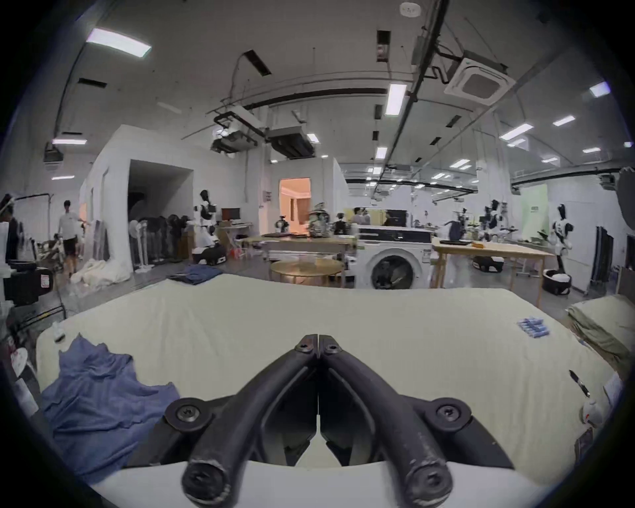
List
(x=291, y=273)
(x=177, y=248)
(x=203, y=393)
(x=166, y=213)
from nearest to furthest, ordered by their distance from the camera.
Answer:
1. (x=203, y=393)
2. (x=291, y=273)
3. (x=177, y=248)
4. (x=166, y=213)

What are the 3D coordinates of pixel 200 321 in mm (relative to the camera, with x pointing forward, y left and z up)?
(534, 395, -230)

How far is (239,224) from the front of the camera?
5.333 meters

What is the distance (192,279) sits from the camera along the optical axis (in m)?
0.830

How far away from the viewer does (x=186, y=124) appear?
14.349 feet

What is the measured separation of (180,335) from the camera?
437mm

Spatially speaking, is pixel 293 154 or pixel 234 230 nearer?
pixel 234 230

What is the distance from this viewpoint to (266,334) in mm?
520

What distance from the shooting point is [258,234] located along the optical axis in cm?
616.8

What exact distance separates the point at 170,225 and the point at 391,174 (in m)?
8.570

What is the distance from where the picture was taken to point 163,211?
4460 millimetres

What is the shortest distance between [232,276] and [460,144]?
904.2 cm

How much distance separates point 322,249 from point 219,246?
2888mm

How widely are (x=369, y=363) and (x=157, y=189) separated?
6.978 metres

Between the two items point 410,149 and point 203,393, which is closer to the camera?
point 203,393

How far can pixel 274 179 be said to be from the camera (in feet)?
21.294

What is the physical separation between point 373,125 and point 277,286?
8.434m

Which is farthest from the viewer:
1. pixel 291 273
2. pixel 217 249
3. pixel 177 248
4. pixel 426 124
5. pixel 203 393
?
pixel 426 124

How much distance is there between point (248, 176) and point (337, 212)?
351.6cm

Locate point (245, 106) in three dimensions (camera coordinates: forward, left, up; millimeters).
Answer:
(3439, 1740, 3593)

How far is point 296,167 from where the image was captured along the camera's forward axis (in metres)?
6.276

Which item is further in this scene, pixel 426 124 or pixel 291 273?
pixel 426 124

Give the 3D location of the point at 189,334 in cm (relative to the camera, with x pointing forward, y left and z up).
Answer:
(45.3, 39.0, -24.5)
